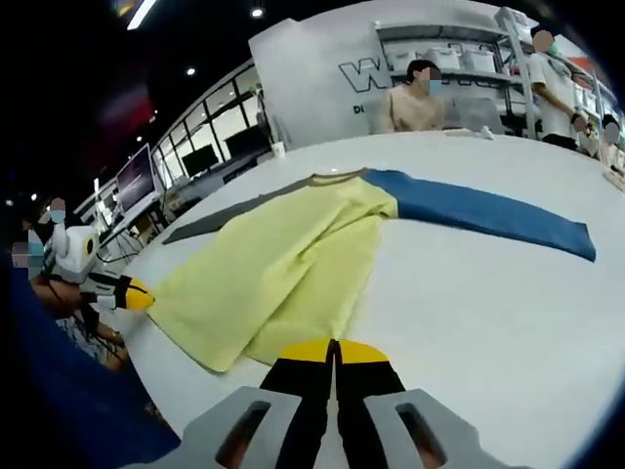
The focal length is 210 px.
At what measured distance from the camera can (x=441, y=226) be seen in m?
0.205

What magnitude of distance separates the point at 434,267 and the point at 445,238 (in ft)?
0.148

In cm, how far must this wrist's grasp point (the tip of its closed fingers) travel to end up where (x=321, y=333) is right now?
2.1

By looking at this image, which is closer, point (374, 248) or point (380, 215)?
point (374, 248)

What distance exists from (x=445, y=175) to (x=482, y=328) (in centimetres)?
30.4

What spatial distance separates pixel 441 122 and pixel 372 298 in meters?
1.470

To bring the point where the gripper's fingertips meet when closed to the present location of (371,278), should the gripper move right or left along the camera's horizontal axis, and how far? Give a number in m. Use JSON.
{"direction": "right", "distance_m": 0.030}

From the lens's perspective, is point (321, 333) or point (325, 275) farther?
point (325, 275)

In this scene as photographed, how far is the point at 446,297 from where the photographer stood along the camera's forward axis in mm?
134

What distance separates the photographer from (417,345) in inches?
4.48

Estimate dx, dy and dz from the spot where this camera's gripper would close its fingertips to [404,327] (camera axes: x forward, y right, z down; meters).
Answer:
(0.001, 0.045, 0.003)

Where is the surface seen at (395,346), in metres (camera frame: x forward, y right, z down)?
(0.120, 0.047, 0.067)

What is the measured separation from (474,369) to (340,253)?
16.3 cm

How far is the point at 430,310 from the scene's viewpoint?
0.432 ft

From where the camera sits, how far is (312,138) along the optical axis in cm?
251.9

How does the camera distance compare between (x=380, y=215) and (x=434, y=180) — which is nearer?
(x=380, y=215)

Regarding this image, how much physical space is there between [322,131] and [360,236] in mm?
2672

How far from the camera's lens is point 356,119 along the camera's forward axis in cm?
226.9

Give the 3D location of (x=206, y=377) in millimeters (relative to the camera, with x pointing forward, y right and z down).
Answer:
(135, -106, 119)

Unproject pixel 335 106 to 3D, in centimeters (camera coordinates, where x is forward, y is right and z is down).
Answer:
(220.6, 13.6, -176.8)

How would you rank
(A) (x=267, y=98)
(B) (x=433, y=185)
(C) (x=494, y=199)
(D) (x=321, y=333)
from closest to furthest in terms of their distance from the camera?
(D) (x=321, y=333) < (C) (x=494, y=199) < (B) (x=433, y=185) < (A) (x=267, y=98)

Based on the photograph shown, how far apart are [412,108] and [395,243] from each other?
1.335 metres

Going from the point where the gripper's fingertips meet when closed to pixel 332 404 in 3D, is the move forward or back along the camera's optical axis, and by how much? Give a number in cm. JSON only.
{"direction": "back", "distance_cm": 3.1}

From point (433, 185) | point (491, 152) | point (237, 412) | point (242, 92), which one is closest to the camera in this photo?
point (237, 412)

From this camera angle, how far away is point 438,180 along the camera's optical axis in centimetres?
30.5

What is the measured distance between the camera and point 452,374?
87 millimetres

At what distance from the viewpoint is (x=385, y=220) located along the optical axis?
0.830 ft
